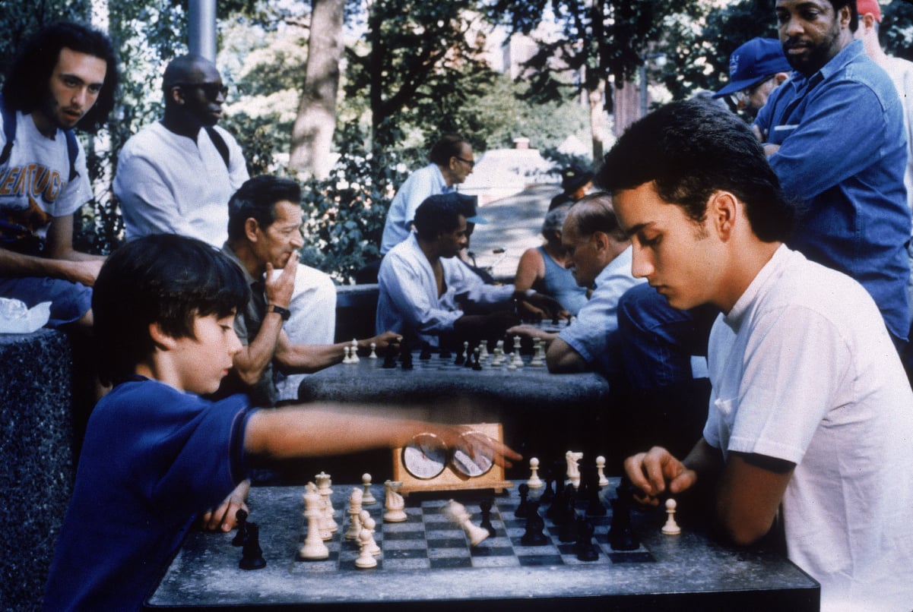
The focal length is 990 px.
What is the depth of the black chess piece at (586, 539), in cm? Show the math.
Endpoints: (582, 518), (590, 561)
True span ≈ 8.9 cm
Span in the image = sqrt((590 - 582)^2 + (561 - 518)^2) = 44 px
Depth = focal length * true span / span in the image = 990 * 8.9 / 44 = 200.2 cm
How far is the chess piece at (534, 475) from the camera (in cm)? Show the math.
Endpoints: (536, 457), (532, 489)
True span ≈ 9.0 cm
Span in the image = sqrt((536 - 532)^2 + (489 - 457)^2) = 32 px
Depth = focal length * true span / span in the image = 990 * 9.0 / 32 = 278.4 cm
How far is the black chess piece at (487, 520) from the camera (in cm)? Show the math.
Endpoints: (486, 498), (489, 537)
True span ≈ 8.7 cm
Span in the image = sqrt((489 - 486)^2 + (537 - 498)^2) = 39 px
Depth = focal length * true span / span in the image = 990 * 8.7 / 39 = 220.8 cm
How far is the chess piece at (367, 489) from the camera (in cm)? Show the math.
Endpoints: (368, 473), (368, 505)
True span ≈ 8.2 cm
Span in the image = 505 - 473 = 32 px
Depth = focal length * true span / span in the image = 990 * 8.2 / 32 = 253.7 cm
